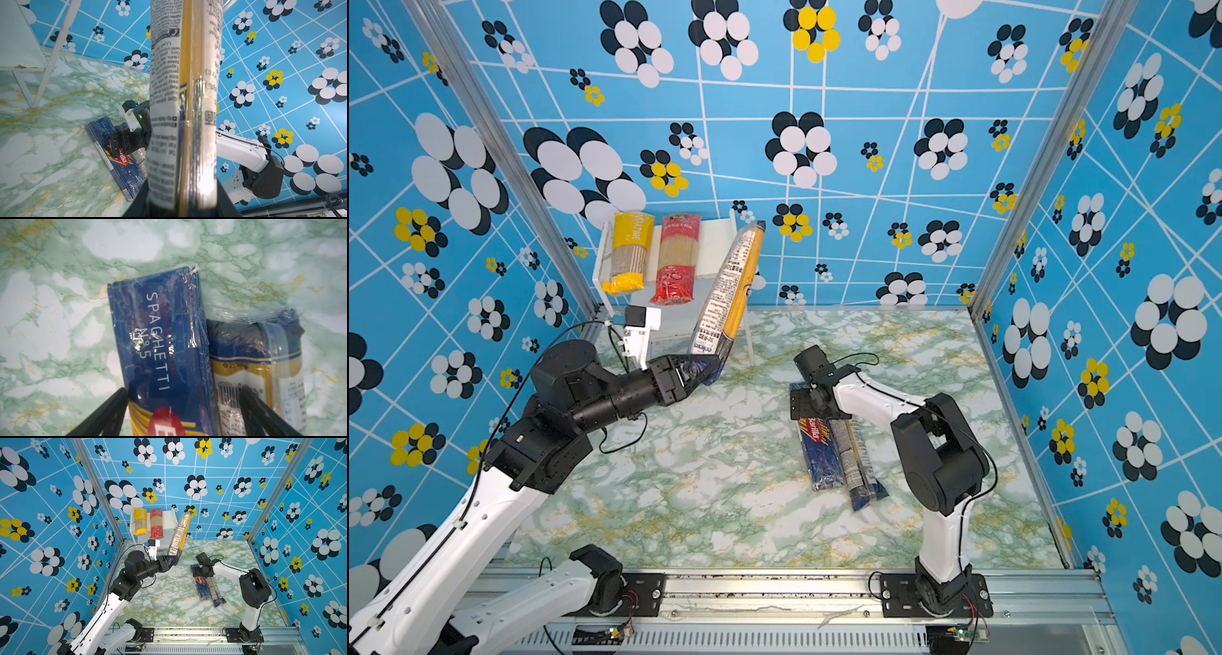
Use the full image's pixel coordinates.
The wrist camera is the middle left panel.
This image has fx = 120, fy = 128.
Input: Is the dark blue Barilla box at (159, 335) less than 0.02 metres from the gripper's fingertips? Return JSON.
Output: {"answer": false}
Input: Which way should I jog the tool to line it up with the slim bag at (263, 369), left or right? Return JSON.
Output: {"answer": "right"}
